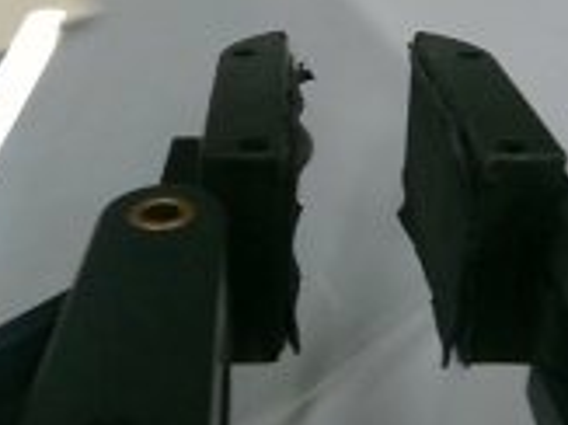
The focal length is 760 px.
Where along the depth axis is the spot at pixel [22, 391], counting from the camera?
Answer: 0.071 m
I'd like to know the distance between the spot at pixel [259, 127] and the spot at pixel [284, 384].
Answer: 0.057 m
How far is the spot at pixel [284, 384] from where the picture was taken?
Answer: 0.130 m
Estimate the true distance between the spot at pixel [242, 141] and the spot at pixel [256, 71].
Answer: 0.019 m
Is the spot at pixel [259, 127] farther from the camera than the spot at pixel [29, 53], or is it the other way around?
Answer: the spot at pixel [29, 53]
I'd like to know the distance between the spot at pixel [29, 53] and the spot at pixel [22, 391].
Answer: 0.100 m
